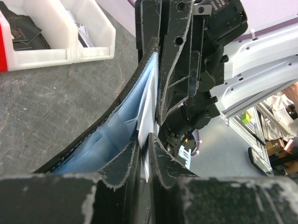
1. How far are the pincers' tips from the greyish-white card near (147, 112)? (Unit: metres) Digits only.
0.022
